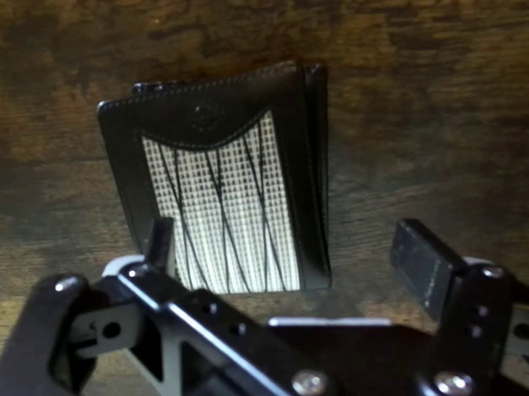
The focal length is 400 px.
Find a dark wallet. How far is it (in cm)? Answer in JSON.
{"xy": [215, 142], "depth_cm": 17.2}
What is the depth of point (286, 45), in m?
0.179
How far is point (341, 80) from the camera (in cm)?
18.1
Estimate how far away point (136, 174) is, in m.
0.181
